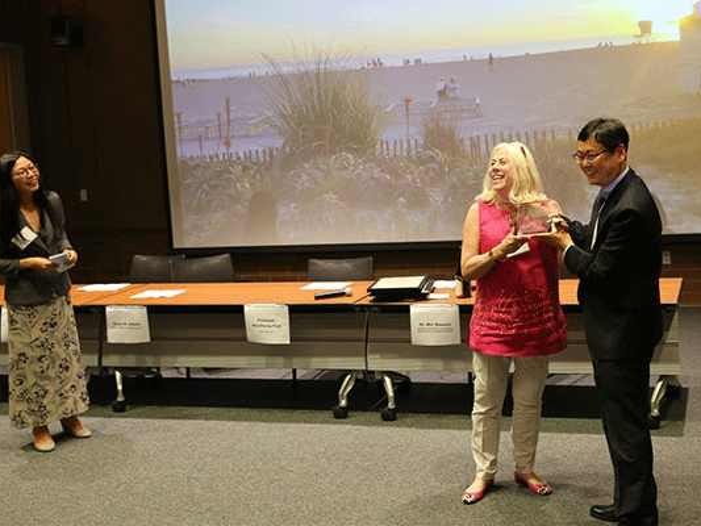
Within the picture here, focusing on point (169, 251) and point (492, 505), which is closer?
point (492, 505)

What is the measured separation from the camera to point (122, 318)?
477 cm

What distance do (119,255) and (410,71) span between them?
339 cm

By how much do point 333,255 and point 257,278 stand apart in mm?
811

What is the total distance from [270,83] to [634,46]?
3.20 m

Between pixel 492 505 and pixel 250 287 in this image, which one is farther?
pixel 250 287

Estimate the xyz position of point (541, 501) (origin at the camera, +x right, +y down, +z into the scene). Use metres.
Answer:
(0.73, 0.92, 3.28)

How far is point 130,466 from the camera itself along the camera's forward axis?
13.0 feet

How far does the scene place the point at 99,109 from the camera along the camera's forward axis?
8.36 meters

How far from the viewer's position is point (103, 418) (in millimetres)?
4736

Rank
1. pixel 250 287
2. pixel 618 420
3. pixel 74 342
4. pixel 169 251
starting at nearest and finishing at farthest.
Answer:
pixel 618 420, pixel 74 342, pixel 250 287, pixel 169 251

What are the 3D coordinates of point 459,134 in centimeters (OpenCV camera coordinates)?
(95, -111, 740)

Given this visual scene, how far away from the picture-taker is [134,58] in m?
8.18

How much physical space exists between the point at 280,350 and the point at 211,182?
379 centimetres

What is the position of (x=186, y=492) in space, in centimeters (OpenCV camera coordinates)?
(-69, 96, 359)

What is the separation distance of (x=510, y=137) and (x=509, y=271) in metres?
4.36

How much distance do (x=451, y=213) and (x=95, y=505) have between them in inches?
183

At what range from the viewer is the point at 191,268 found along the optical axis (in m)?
5.78

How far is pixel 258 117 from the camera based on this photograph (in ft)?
26.0

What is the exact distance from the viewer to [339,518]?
3241mm

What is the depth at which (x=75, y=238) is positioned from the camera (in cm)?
863

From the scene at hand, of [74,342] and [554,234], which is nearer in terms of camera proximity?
[554,234]

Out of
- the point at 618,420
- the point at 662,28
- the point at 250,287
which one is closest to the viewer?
the point at 618,420
